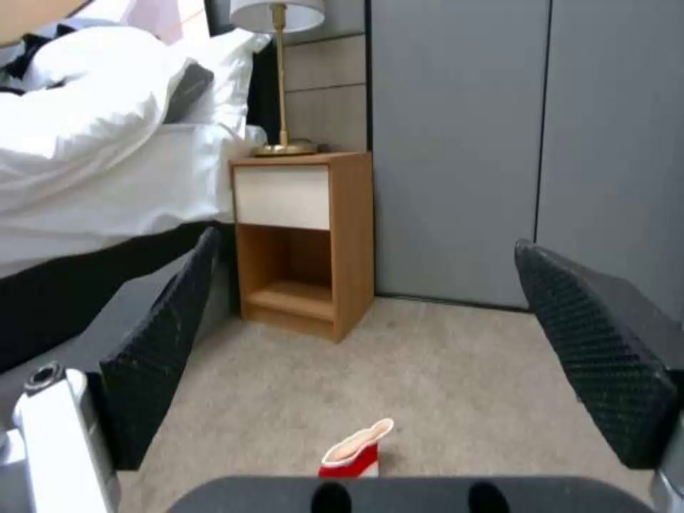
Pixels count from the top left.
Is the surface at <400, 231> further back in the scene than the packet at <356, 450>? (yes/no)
Yes.
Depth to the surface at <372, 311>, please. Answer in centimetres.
124.4 centimetres.
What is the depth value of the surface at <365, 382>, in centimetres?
86.4 centimetres.
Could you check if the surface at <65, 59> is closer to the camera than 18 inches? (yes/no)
No.
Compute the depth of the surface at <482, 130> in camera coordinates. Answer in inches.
44.5 inches.
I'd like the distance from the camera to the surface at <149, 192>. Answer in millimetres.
845 millimetres.
